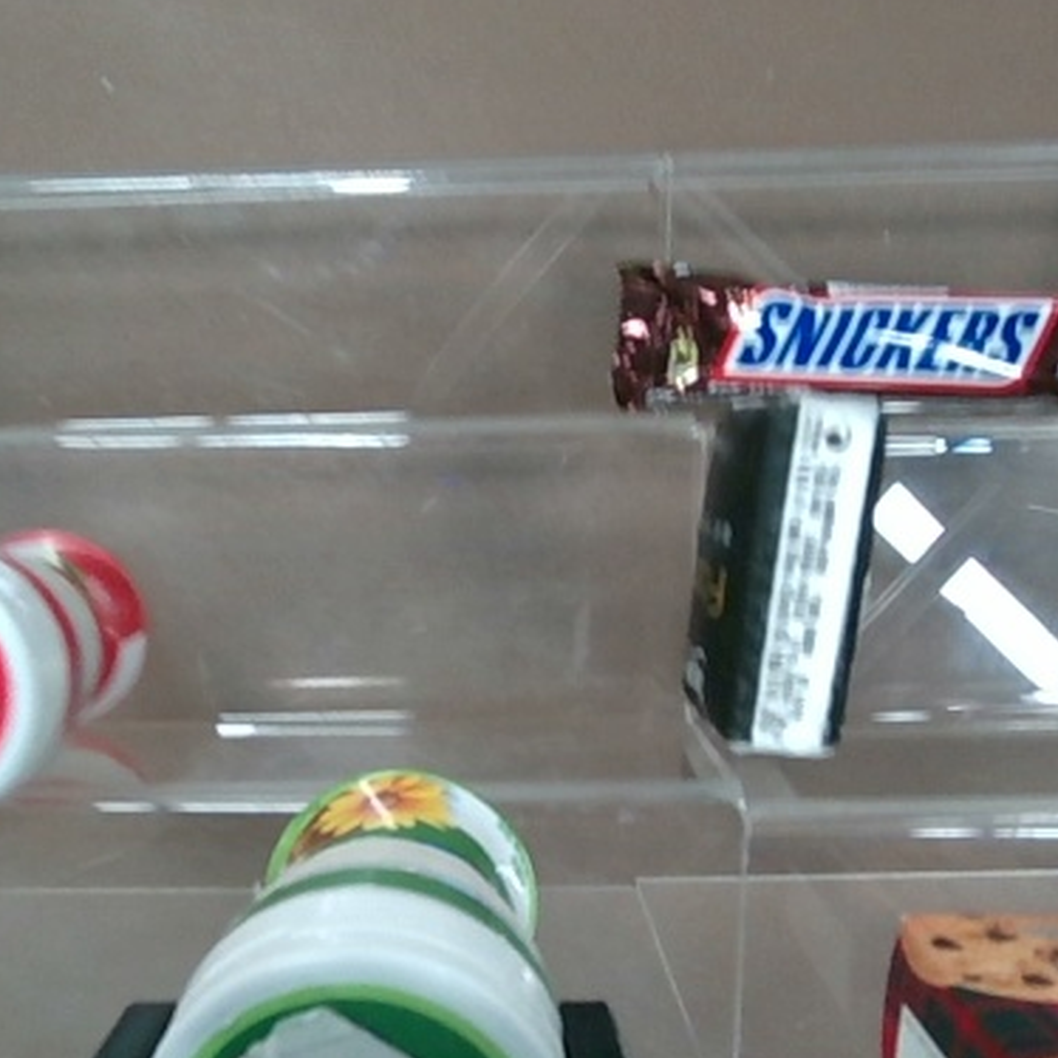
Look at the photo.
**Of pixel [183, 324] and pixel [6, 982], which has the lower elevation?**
pixel [183, 324]

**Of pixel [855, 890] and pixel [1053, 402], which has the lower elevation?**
pixel [1053, 402]

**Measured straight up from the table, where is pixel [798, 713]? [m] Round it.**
0.14

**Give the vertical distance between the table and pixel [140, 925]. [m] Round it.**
0.15

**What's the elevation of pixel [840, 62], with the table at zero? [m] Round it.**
0.00

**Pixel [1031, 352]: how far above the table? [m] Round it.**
0.05

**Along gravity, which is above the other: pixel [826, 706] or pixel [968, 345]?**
pixel [826, 706]

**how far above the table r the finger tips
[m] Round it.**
0.23

